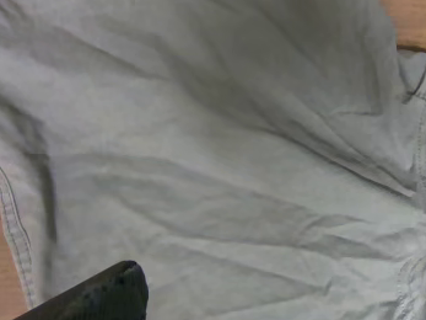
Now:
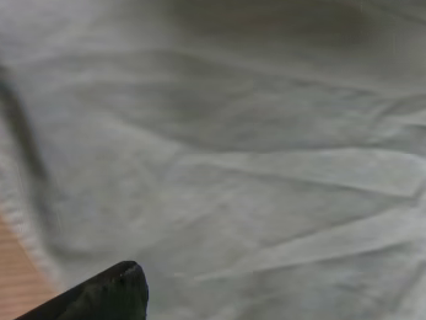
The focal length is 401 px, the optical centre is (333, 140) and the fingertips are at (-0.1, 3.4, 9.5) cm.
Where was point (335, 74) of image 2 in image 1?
[282, 192]
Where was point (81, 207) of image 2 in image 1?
[75, 266]
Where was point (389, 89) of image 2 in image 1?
[318, 208]
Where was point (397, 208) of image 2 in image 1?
[311, 295]
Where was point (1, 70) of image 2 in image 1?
[47, 158]
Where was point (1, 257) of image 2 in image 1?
[8, 298]
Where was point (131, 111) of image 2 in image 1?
[132, 199]
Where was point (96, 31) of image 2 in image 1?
[119, 141]
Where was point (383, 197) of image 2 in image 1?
[303, 285]
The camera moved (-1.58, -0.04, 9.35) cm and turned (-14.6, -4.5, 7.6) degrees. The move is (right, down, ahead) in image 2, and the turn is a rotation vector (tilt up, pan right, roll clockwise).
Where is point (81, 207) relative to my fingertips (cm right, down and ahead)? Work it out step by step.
In image 1: (75, 266)
Lens distortion: small
With the camera's turn undone = (75, 266) rotated by (14.6, 4.5, -7.6) degrees = (140, 185)
Parallax in x = 140 - 81 = 59 px
Pixels from centre = 140 - 333 = -193 px
Depth = (focal length * move right - pixels from centre * move ahead) / parallax = (401 * (-1.58) - (-193) * 9.35) / 59 = (-633.58 - (-1804.55)) / 59 = 1170.97 / 59 = 19.8 cm
Right of the camera ≈ -12.6 cm
Down from the camera ≈ 3.4 cm
From the fingertips = (right, down, depth) - fingertips = (-12.6, 3.4, 19.8) - (-0.1, 3.4, 9.5) = (-12.5, 0.0, 10.3) cm
If I closed now, would that point be between the fingertips? no
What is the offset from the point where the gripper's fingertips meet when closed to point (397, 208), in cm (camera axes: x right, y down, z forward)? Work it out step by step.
In image 1: (311, 295)
Lens distortion: small
With the camera's turn undone = (311, 295) rotated by (14.6, 4.5, -7.6) degrees = (356, 186)
Parallax in x = 356 - 397 = -41 px
Pixels from centre = 356 - 333 = 23 px
Depth = (focal length * move right - pixels from centre * move ahead) / parallax = (401 * (-1.58) - 23 * 9.35) / (-41) = (-633.58 - 215.05) / (-41) = -848.63 / (-41) = 20.7 cm
Right of the camera = (x - centre x) * depth / focal length = (397 - 333) * 20.7 / 401 = 3.3 cm
Down from the camera = (y - centre y) * depth / focal length = (208 - 140) * 20.7 / 401 = 3.5 cm
From the fingertips = (right, down, depth) - fingertips = (3.3, 3.5, 20.7) - (-0.1, 3.4, 9.5) = (3.4, 0.1, 11.2) cm
If I closed now, would that point be between the fingertips? no
